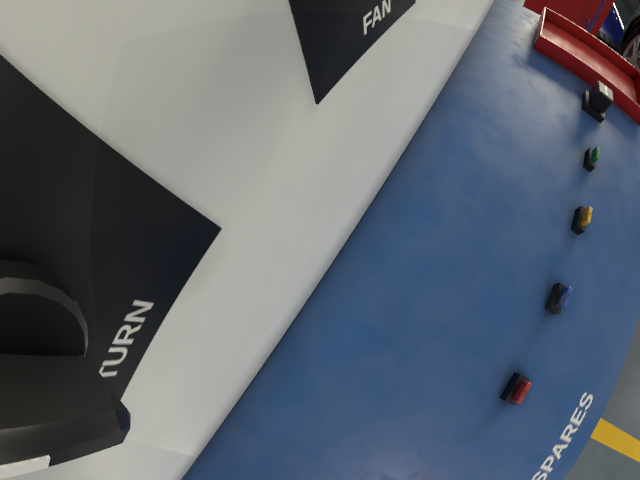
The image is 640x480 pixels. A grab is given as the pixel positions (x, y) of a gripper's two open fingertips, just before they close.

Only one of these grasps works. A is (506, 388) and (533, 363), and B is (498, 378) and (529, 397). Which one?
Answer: B

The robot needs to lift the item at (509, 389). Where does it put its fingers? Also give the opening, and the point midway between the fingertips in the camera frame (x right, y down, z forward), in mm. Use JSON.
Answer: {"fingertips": [[500, 380], [527, 396]], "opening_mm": 35, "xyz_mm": [166, 127, 188]}

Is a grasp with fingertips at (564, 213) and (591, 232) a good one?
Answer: Yes

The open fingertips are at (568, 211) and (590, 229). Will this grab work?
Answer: Yes

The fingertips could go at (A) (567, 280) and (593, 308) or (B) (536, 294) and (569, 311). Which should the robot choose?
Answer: B

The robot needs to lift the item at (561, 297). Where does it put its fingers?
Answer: [[543, 290], [567, 307]]

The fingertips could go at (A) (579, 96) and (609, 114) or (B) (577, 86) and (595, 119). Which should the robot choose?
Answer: A

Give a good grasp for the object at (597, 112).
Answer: [[581, 89], [609, 119]]

